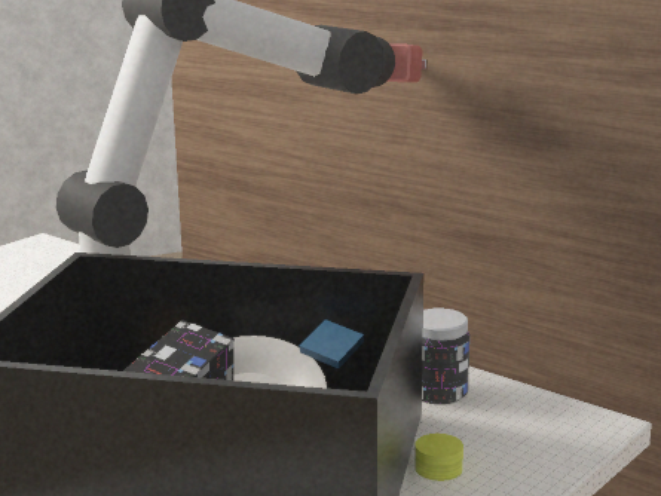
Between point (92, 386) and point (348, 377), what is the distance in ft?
1.165

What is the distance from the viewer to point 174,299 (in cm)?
126.8

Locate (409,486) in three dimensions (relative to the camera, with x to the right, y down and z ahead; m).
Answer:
(0.078, 0.237, 1.122)

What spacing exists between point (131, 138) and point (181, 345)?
0.357m

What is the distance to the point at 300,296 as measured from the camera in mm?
1235

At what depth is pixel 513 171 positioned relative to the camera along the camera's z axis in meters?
1.652

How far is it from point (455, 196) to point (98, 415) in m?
0.866

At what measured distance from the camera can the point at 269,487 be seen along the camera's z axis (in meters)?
0.981

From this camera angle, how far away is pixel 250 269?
123.7cm

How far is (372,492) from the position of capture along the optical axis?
961 millimetres

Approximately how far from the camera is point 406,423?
1131mm

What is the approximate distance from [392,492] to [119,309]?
1.341 ft

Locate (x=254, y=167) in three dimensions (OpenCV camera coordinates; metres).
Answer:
(-0.134, -0.143, 1.990)

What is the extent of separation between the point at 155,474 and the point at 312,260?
38.72 inches

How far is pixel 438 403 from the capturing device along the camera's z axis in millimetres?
1283

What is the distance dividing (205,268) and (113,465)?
301 millimetres

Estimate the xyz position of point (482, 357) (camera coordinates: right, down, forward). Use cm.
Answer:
(23.8, 17.2, 177.8)

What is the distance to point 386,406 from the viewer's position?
0.988m
